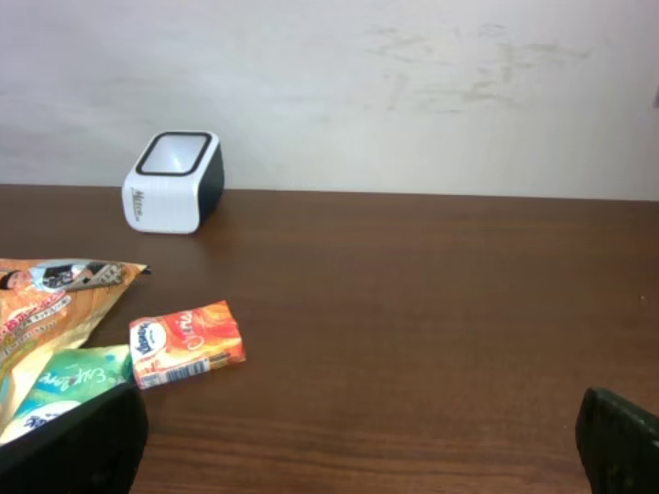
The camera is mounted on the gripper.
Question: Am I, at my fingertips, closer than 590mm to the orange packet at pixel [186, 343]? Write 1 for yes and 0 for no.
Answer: 1

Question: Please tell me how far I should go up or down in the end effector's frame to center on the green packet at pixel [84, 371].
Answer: It's 125mm down in the gripper's frame.

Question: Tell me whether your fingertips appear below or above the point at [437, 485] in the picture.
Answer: In the picture, the fingertips are above the point at [437, 485].

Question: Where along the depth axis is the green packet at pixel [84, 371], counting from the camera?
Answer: I'd estimate 291mm.

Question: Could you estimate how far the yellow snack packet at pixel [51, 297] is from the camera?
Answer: Maybe 323mm.

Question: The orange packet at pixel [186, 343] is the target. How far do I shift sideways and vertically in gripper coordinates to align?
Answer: You'd move 127mm to the left and 126mm down.

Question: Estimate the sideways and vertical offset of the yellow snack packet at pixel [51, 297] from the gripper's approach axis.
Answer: Shift 227mm to the left and 97mm down.

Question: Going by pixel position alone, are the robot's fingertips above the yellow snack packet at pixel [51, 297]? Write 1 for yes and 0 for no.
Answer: 0.

